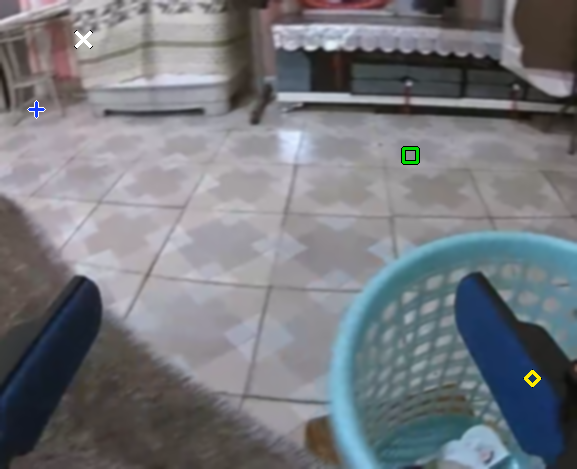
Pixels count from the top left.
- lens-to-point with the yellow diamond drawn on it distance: 0.07 m
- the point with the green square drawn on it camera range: 1.54 m
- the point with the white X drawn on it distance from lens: 1.70 m
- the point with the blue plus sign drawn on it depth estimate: 2.13 m
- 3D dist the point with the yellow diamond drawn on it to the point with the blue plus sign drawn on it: 2.65 m
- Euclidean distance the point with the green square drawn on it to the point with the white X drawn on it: 1.54 m
